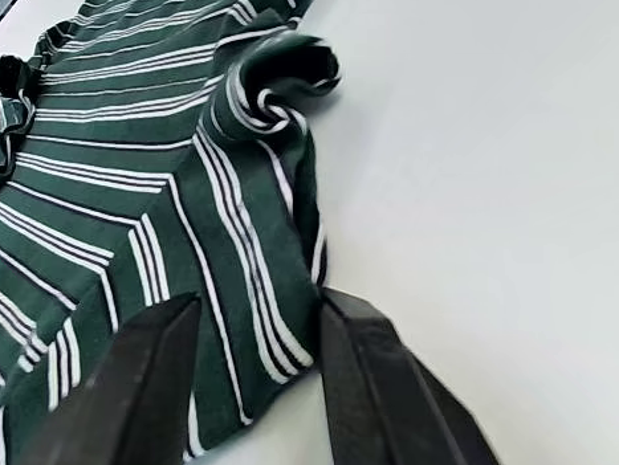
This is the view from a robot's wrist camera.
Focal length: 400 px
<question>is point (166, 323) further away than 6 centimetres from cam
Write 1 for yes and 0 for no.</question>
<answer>1</answer>
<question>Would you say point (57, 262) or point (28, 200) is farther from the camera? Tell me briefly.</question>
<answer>Farther: point (28, 200)</answer>
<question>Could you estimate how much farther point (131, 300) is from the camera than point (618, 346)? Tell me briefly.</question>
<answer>Just about 5.1 centimetres.</answer>
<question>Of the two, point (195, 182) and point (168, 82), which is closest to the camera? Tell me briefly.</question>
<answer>point (195, 182)</answer>
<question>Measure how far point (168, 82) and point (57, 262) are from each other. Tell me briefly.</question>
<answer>I get 11.2 centimetres.</answer>
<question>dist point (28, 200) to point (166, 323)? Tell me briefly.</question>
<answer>About 23.0 centimetres.</answer>
